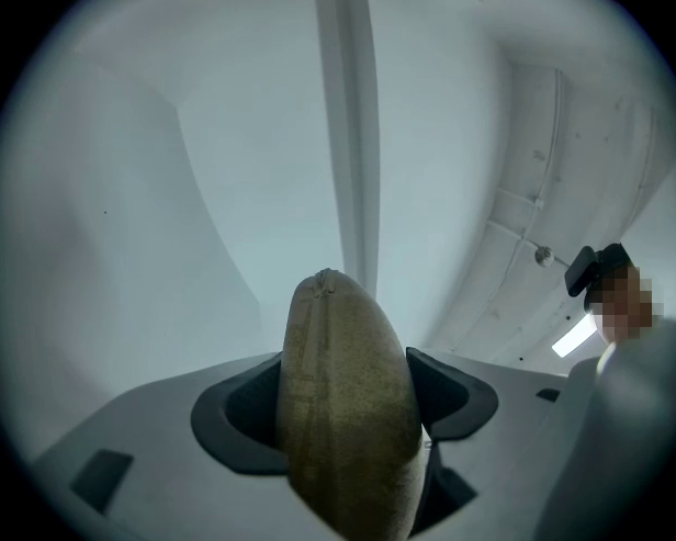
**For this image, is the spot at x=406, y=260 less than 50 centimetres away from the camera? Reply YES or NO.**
NO

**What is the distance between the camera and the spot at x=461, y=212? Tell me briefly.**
110.3 centimetres, roughly.

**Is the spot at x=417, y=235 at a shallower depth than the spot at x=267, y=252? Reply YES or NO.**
NO

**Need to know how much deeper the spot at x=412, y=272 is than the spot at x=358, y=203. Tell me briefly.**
Close to 37.4 centimetres.

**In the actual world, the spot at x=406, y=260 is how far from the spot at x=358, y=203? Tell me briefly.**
Roughly 55.0 centimetres in a straight line.

